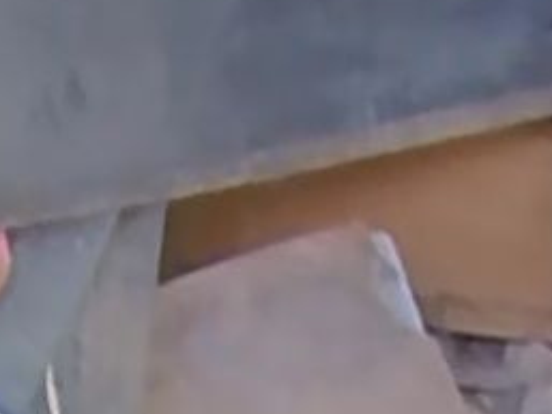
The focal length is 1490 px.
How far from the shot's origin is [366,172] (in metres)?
0.899

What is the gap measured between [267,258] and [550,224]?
0.183m

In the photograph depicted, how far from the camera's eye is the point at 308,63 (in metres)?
0.883

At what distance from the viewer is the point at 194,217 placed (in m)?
0.925

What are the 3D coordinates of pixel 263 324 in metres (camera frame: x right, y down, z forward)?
(-0.008, 0.074, 0.941)

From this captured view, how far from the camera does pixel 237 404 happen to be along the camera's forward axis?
3.110 feet

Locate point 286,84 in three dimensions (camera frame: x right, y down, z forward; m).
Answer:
(0.006, -0.073, 0.889)

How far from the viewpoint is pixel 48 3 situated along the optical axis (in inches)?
35.08

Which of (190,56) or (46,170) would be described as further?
(46,170)

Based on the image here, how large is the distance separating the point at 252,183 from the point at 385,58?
0.106 meters

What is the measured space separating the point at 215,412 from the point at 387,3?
285mm

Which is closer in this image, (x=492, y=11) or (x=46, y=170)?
(x=492, y=11)

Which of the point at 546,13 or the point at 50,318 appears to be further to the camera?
the point at 50,318

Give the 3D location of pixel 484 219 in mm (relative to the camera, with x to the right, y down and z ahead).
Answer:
(130, 8, 947)

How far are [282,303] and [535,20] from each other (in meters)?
0.234

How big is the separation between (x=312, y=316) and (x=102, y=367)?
0.139 meters

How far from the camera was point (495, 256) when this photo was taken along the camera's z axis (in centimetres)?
96.8

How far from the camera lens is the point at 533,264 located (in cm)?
97.9

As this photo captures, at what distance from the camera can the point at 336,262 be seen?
91.9cm

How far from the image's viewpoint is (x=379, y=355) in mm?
943

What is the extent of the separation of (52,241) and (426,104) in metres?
0.250
